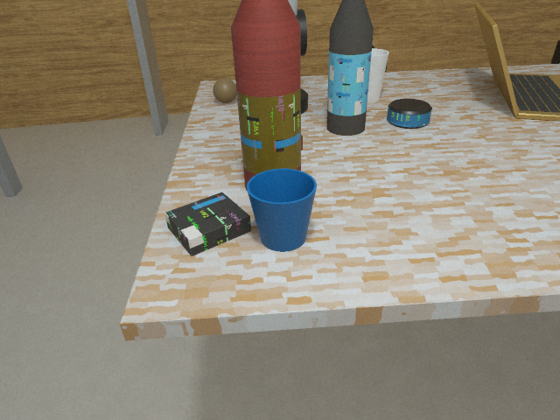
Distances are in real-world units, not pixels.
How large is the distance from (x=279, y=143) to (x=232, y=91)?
0.432 m

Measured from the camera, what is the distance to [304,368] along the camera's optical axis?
1.419 m

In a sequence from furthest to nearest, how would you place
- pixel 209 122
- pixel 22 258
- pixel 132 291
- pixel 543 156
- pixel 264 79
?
pixel 22 258 → pixel 209 122 → pixel 543 156 → pixel 264 79 → pixel 132 291

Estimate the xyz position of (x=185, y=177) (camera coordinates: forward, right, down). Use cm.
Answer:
(68.8, -15.6, -5.4)

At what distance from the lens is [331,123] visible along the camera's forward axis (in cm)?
81.1

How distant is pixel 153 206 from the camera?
7.561 ft

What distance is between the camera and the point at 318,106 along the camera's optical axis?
94.7 centimetres

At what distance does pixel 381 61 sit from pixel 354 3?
225mm

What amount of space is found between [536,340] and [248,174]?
1394 millimetres

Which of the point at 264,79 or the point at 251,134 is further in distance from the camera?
the point at 251,134

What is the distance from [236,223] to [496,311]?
316 mm

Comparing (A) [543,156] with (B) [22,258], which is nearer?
(A) [543,156]

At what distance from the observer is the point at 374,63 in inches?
35.37

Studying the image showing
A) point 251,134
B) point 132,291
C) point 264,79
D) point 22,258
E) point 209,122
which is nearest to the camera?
point 132,291

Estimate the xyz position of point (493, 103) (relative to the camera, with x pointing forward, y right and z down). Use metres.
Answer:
(0.926, 0.473, -0.236)

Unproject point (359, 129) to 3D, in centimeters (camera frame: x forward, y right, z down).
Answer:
(80.5, 15.3, -15.6)

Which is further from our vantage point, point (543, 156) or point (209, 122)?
point (209, 122)

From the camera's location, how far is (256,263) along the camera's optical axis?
501 millimetres

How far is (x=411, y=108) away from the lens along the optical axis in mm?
821

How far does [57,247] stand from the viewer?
2028mm

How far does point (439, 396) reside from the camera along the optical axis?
1319 mm

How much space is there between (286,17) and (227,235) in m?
0.276

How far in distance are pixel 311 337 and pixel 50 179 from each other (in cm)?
199.6
